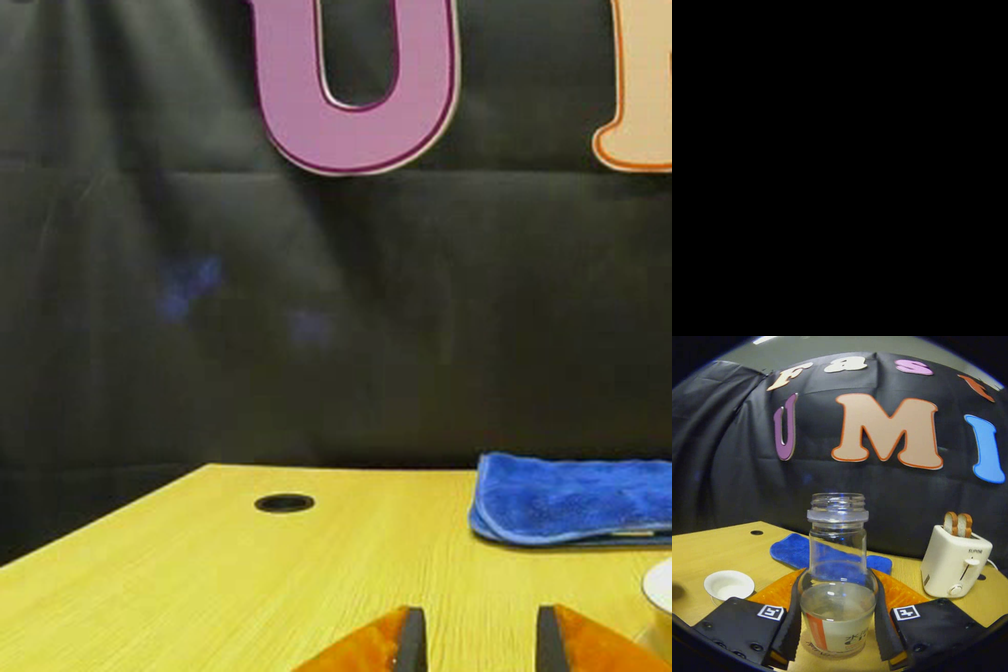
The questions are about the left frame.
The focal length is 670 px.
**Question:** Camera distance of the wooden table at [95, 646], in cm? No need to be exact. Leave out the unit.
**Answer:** 29

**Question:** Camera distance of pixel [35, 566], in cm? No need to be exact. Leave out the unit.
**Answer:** 40

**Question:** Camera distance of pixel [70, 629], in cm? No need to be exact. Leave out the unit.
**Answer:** 31

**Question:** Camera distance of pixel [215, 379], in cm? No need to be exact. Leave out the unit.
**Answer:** 71

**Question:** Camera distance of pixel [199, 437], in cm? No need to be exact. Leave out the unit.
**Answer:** 71

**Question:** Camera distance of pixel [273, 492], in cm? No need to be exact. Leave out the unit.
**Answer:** 62

